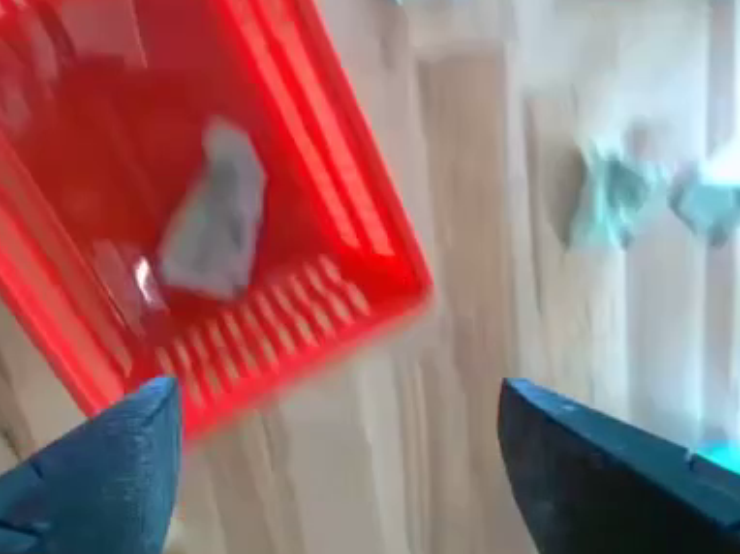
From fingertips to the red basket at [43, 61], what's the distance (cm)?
16.6cm
